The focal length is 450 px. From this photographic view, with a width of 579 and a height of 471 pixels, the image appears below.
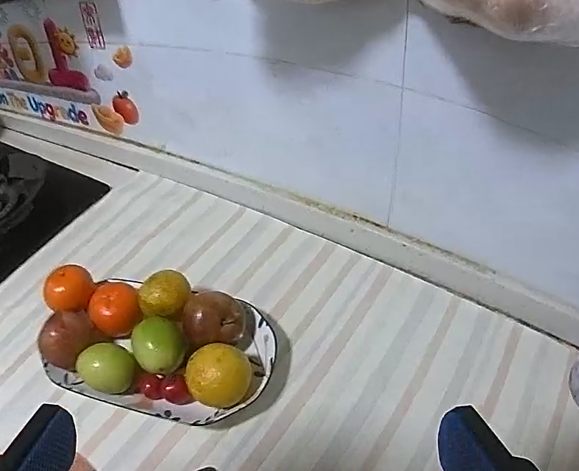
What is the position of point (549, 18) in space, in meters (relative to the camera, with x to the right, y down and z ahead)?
(0.164, -0.139, 0.228)

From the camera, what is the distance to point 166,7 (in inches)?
20.04

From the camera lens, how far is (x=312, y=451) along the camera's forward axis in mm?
398

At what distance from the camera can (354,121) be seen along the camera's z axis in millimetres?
484

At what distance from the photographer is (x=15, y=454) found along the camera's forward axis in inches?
3.04

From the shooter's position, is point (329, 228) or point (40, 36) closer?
point (329, 228)

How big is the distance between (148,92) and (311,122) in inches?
10.70

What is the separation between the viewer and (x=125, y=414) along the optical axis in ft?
1.402

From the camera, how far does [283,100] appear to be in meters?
0.518

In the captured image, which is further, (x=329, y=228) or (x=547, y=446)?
(x=329, y=228)

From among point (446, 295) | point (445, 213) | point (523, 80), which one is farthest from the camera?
point (446, 295)

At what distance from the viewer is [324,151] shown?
53.4 cm

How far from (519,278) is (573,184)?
144mm

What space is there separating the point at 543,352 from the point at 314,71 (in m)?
0.410

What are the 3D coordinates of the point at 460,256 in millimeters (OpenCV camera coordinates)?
(204, 22, 516)

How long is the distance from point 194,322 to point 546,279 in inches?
15.41

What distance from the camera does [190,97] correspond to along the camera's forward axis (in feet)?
1.949

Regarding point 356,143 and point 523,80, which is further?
point 356,143

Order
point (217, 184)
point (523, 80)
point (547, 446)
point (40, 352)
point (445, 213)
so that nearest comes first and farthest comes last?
point (523, 80)
point (547, 446)
point (40, 352)
point (445, 213)
point (217, 184)

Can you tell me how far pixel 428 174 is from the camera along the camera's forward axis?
0.472 m

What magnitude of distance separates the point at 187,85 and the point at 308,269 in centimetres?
29.4

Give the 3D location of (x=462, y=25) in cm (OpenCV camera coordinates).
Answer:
(15.1, -18.5, 34.6)

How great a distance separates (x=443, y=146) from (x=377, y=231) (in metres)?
0.151
